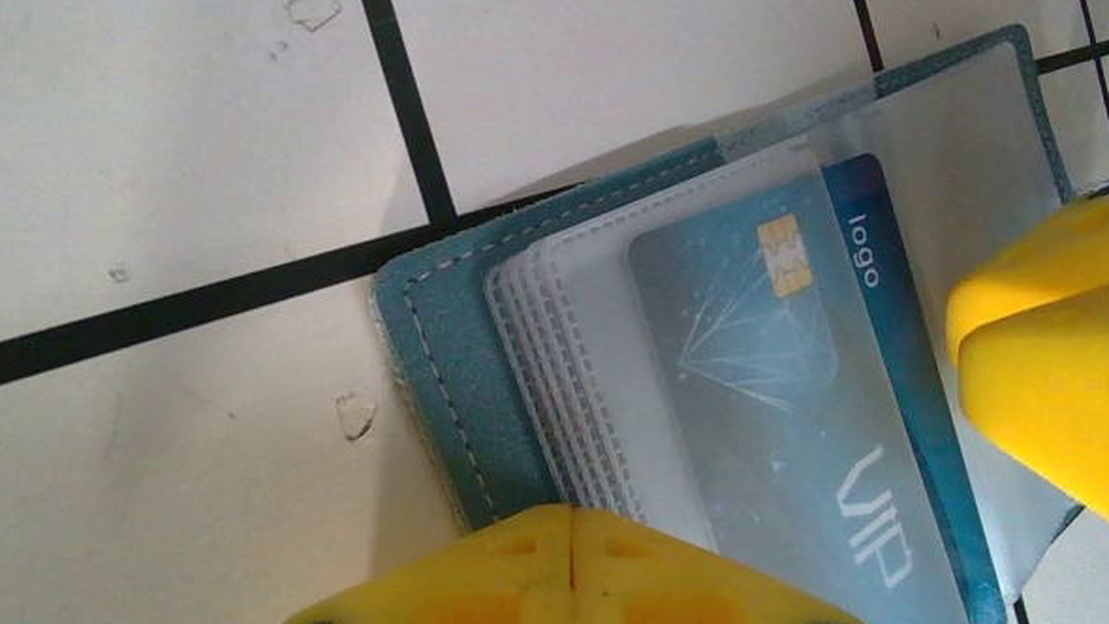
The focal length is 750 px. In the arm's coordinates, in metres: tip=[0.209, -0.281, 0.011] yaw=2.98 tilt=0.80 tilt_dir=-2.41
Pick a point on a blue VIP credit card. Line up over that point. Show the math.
Blue VIP credit card: pixel (814, 489)
Going straight down, the gripper lands at: (544, 541)
Gap right in the picture: about 0.037 m
Gap up in the picture: about 0.006 m
Picture right, in the arm's axes = (cos(yaw), sin(yaw)) = (cos(2.98), sin(2.98)) = (-0.987, 0.161)
Picture up, in the arm's axes = (-sin(yaw), cos(yaw)) = (-0.161, -0.987)
Move = gap right * picture right + gap up * picture up = 0.037 * (-0.987, 0.161) + 0.006 * (-0.161, -0.987) = (-0.037, 0.000) m
New position = tip + move = (0.209, -0.281) + (-0.037, 0.000) = (0.172, -0.281) m
Length of the move = sqrt((-0.037)^2 + 0.000^2) = 0.037 m
Lined up already (within 0.02 m)? 0.037 >= 0.02, so no
